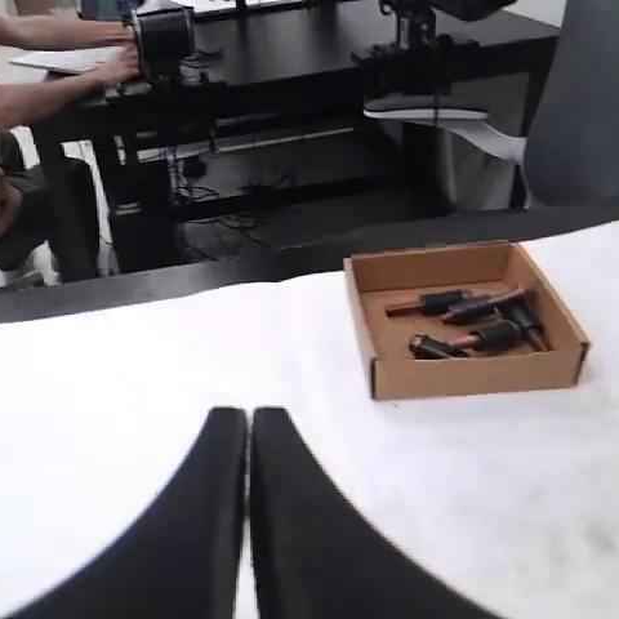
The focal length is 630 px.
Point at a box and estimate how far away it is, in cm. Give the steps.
Pixel: (472, 374)
Endpoints: (356, 329), (569, 311)
Size in the image = √((569 - 356)² + (329 - 311)²) = 214 px
Real size ≈ 15.6 cm
Depth = focal length × real size / size in the image = 630 × 15.6 / 214 = 45.9 cm
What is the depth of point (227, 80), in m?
1.321
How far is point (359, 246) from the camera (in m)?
0.686
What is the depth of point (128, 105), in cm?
129.1
